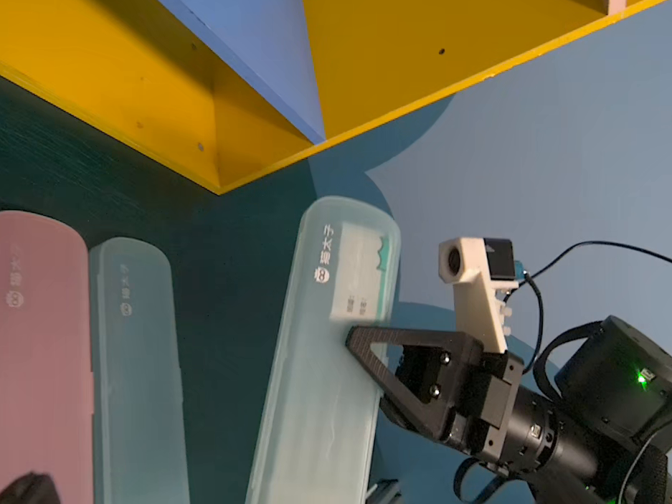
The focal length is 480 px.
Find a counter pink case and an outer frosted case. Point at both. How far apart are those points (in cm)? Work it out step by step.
Counter pink case: at (22, 429), depth: about 27.4 cm
Outer frosted case: at (309, 477), depth: about 29.8 cm
Offset across the image: about 16.8 cm
Depth offset = 29.8 - 27.4 = 2.4 cm
Distance = sqrt(offset across the image^2 + depth offset^2) = sqrt(16.8^2 + 2.4^2) = 17.0 cm
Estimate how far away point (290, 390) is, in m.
0.305
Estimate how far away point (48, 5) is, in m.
0.387
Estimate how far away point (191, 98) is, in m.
0.527
